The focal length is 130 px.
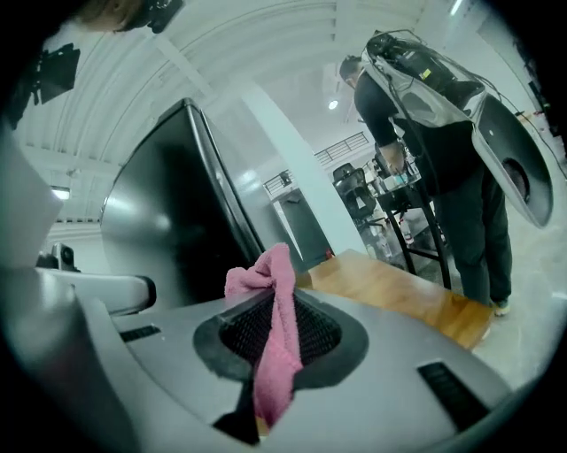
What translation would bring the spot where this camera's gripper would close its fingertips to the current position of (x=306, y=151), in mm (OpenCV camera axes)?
(202, -624, 858)

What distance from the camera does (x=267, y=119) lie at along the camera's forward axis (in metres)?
1.016

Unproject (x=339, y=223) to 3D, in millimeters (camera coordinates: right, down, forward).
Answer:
(424, -7, 940)

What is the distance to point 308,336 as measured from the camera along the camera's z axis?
3.02 inches

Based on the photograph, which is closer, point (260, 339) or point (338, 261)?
point (260, 339)

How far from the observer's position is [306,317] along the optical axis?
82mm

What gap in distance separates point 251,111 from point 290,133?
0.503m

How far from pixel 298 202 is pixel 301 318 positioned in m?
1.405

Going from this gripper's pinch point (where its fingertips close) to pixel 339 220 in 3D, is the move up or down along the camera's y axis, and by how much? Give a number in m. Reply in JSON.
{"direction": "up", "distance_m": 0.080}

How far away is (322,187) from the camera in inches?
37.54

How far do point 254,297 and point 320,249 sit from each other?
1.422 m

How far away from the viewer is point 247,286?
108 mm

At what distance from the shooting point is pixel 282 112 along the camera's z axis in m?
0.994

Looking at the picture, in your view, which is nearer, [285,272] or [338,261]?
[285,272]

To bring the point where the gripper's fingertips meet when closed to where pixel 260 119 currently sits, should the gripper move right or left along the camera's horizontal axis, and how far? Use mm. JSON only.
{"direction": "left", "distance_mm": 186}

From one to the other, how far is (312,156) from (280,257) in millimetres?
1046

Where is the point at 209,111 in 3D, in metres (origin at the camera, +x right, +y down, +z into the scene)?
(-0.909, -1.412, 1.256)

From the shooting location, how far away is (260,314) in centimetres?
8.2

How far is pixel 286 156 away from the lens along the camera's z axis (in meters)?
0.997

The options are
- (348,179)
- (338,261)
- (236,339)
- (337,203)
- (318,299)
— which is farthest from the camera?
(348,179)

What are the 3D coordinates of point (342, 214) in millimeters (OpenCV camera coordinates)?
(443, -72, 933)

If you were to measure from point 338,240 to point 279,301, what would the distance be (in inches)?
37.60

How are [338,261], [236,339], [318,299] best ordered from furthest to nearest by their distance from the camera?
[338,261]
[318,299]
[236,339]

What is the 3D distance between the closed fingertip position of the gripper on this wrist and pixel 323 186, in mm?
964

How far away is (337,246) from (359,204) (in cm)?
133.4

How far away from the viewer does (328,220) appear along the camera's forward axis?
95.8cm

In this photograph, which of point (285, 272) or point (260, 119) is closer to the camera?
point (285, 272)
